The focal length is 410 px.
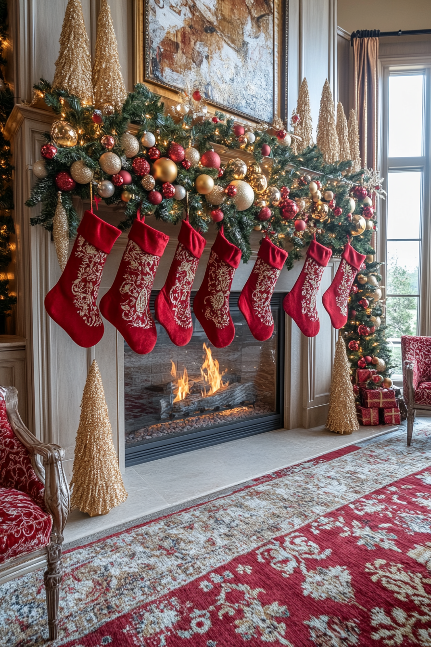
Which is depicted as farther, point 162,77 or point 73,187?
point 162,77

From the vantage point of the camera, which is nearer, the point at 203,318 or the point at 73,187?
the point at 73,187

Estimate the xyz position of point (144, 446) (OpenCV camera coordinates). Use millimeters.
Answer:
(-494, 853, 2838)

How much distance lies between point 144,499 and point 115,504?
20cm

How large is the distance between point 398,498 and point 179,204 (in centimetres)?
209

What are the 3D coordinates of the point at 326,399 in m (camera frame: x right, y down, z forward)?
(1.00, 0.68, 3.69)

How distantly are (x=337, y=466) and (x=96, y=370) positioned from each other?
1.74 meters

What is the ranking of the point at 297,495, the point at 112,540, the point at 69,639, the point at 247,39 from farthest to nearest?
the point at 247,39, the point at 297,495, the point at 112,540, the point at 69,639

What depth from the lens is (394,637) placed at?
138cm

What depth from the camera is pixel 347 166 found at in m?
3.16

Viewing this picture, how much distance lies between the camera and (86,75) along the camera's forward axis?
2041mm

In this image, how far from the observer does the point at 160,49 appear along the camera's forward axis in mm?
2568

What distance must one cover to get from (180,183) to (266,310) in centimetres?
101

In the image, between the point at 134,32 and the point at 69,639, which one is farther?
the point at 134,32

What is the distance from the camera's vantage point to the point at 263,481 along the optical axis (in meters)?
2.57

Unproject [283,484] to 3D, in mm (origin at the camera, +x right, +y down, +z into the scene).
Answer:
(418, 986, 2523)

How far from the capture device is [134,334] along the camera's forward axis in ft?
7.01

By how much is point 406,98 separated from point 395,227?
4.60 feet

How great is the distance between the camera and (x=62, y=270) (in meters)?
2.06

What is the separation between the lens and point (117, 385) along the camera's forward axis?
249 cm

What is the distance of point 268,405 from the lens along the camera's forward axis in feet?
11.8

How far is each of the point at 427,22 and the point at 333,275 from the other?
305 cm

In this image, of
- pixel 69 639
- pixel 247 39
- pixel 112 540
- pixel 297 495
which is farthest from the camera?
pixel 247 39
